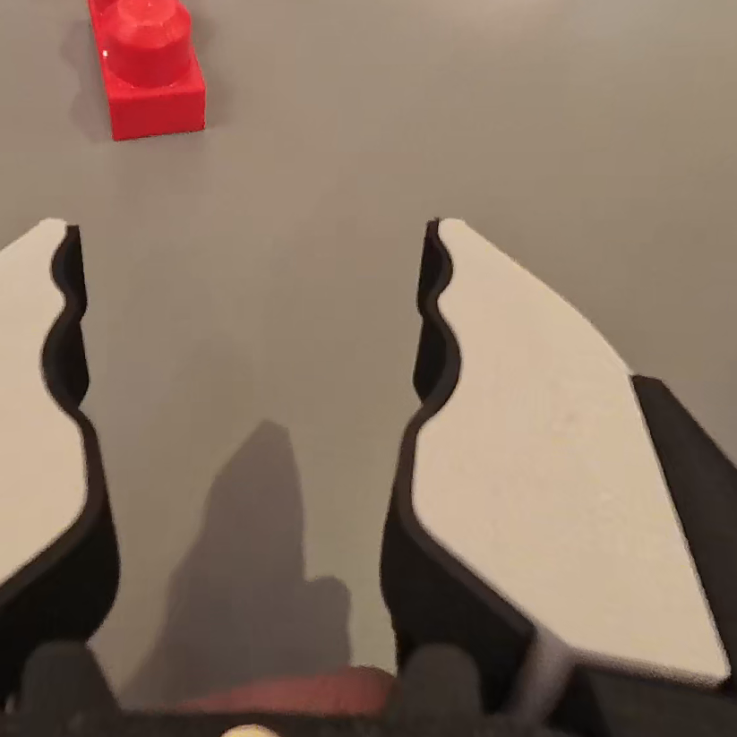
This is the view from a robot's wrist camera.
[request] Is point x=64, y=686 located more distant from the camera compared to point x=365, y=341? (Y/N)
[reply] N
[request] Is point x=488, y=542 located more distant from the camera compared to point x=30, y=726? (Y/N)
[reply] Y
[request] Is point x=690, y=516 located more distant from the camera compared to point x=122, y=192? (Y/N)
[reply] N
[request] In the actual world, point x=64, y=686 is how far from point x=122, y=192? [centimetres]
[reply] 18.4 cm
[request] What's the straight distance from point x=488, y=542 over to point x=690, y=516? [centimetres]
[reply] 2.1 cm
